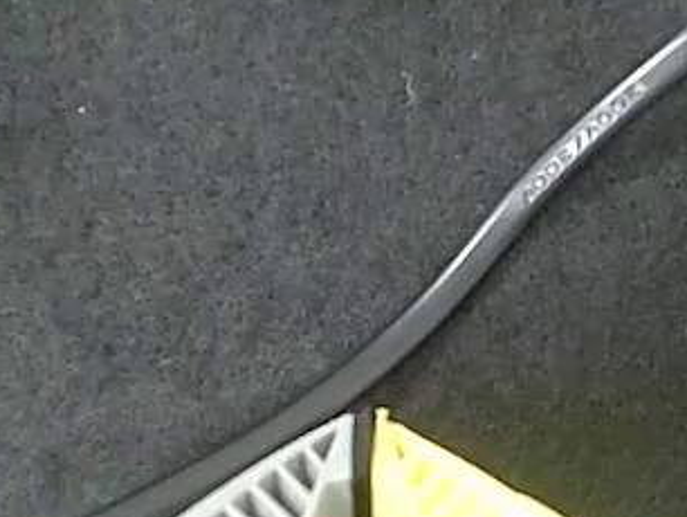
Relative to the camera, the spot at pixel (254, 12) sits at a depth of one hundred forty-four millimetres.
The camera sees the spot at pixel (560, 383) at a depth of one hundred thirty-one millimetres.
The distance between the lens and the spot at pixel (656, 192) is one hundred thirty-two millimetres.
The spot at pixel (569, 459) appears at a camera distance of one hundred thirty millimetres.
Along the camera's viewing axis, the spot at pixel (203, 70) is one hundred forty-four millimetres out.
